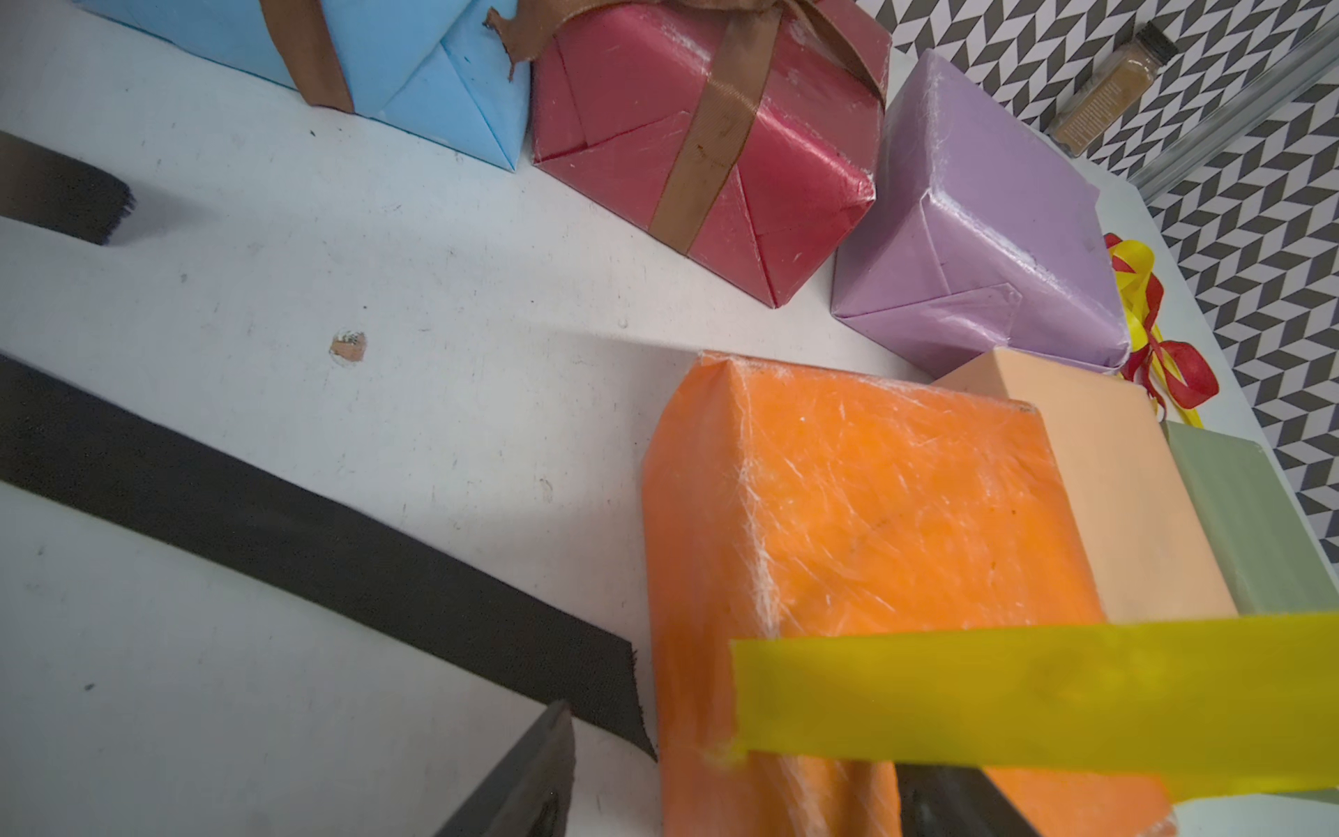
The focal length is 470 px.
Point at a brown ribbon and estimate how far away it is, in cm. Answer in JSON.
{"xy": [314, 85], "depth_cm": 17.1}
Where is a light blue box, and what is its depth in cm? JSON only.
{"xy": [425, 65], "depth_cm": 16.9}
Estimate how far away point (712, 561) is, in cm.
12.4
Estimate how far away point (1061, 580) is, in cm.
14.9
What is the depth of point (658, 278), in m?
0.23
